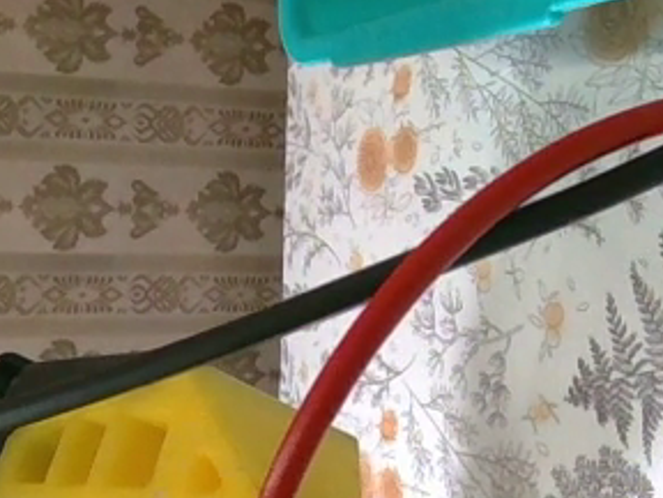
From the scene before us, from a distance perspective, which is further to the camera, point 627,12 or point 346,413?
point 346,413

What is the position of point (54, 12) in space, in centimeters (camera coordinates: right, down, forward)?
(-22.0, -18.7, 69.7)

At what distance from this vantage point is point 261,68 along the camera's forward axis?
772 mm

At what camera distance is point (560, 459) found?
1.317ft

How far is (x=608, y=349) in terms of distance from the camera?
376 millimetres

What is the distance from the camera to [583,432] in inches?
15.34

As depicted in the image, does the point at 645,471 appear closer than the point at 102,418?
No

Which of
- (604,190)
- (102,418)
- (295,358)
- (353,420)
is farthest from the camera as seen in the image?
(295,358)

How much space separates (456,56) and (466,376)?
166 millimetres

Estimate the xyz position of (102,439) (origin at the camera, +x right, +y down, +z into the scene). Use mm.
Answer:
(-33, 28, 127)

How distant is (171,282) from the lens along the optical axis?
74.7 cm

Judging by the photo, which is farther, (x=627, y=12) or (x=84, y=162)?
(x=84, y=162)

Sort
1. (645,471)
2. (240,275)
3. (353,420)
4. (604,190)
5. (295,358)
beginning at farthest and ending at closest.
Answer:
1. (240,275)
2. (295,358)
3. (353,420)
4. (645,471)
5. (604,190)

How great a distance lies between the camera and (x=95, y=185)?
717mm

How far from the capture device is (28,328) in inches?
27.51

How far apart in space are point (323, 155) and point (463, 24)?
354 millimetres

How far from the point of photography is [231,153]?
764mm

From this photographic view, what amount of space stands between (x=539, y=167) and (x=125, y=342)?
68.2cm

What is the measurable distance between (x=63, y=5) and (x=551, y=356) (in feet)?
1.600

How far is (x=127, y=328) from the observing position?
28.85 inches

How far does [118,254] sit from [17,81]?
158 mm

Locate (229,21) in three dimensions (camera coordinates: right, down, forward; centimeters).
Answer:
(-8.8, -19.1, 75.8)

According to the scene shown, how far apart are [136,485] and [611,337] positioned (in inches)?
11.48
